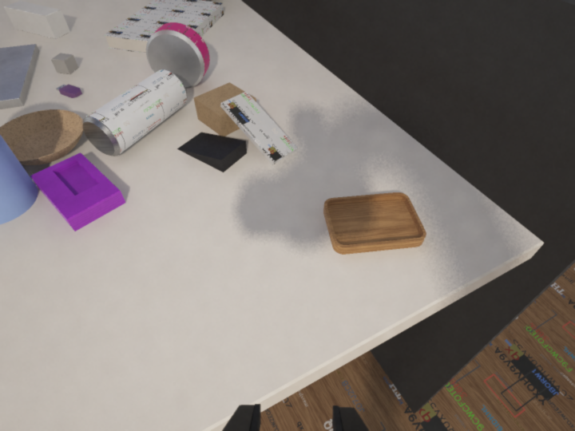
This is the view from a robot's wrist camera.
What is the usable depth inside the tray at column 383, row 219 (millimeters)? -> 8 mm
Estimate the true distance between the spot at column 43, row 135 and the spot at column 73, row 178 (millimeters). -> 121 mm
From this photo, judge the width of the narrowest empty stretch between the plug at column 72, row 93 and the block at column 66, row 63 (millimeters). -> 41 mm
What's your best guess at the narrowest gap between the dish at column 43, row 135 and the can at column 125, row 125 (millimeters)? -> 9 mm
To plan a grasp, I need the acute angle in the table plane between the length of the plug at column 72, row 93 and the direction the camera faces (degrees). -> 63°
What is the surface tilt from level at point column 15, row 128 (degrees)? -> 50°
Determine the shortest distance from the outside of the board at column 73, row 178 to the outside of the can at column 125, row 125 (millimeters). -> 21 mm
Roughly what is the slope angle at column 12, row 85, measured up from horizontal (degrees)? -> 0°
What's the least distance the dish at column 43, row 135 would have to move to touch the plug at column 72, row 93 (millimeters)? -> 63 mm
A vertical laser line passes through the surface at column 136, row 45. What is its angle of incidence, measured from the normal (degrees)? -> 90°
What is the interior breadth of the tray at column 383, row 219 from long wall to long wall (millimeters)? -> 60 mm
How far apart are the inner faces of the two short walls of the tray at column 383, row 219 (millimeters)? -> 86 mm
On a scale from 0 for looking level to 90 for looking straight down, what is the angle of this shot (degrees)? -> 48°
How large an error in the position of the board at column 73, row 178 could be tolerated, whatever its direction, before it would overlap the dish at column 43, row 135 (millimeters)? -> 16 mm
